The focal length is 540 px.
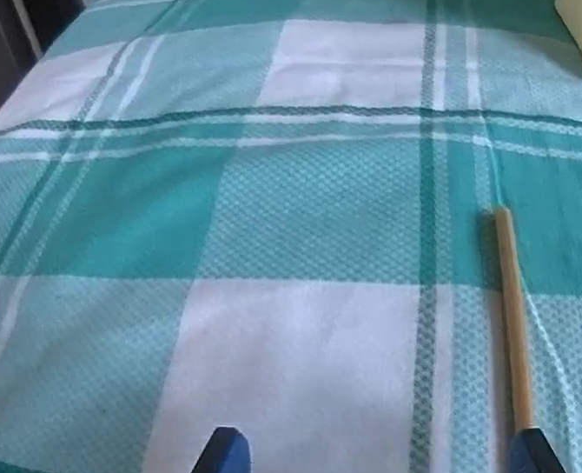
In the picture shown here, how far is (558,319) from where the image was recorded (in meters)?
0.16

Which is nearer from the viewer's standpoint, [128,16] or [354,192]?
[354,192]

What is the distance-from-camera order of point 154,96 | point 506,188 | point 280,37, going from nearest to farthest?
point 506,188, point 154,96, point 280,37

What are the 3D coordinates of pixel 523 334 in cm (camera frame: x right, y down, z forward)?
(7.1, 2.9, 15.2)

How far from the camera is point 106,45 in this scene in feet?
1.07

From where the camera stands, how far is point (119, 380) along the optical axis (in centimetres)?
16.7

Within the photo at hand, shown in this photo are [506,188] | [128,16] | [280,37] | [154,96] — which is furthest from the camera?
[128,16]

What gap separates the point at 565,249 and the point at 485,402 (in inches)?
2.73

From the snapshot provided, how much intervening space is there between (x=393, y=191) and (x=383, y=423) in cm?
9.3

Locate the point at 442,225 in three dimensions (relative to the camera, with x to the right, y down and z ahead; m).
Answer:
(0.054, -0.004, 0.189)

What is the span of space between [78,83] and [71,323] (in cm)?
17.5

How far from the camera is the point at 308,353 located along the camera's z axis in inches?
6.44

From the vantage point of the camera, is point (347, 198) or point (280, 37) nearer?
point (347, 198)

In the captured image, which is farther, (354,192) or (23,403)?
(354,192)

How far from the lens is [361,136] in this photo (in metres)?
0.23

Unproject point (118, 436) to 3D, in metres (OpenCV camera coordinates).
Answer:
(-0.056, 0.060, 0.154)

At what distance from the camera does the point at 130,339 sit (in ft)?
0.58

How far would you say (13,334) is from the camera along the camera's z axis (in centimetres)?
18.7

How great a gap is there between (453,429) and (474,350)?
27 mm

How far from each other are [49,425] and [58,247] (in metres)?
0.08

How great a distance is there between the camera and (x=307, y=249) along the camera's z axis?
191 millimetres

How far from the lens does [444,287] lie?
17.1 centimetres

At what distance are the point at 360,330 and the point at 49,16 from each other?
0.75 metres
